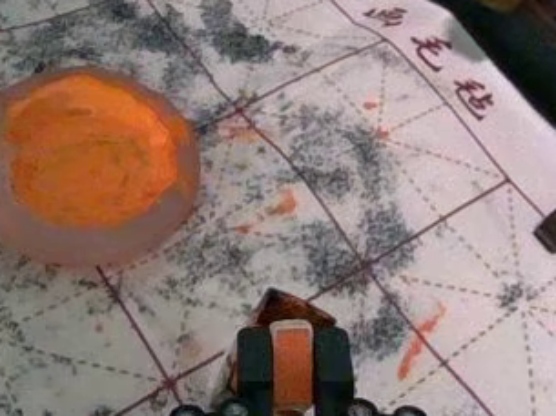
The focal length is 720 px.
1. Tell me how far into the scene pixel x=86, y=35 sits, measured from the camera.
0.363 meters
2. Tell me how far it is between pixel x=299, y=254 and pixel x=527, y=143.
0.147 meters
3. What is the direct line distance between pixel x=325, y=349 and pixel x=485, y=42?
0.310 meters
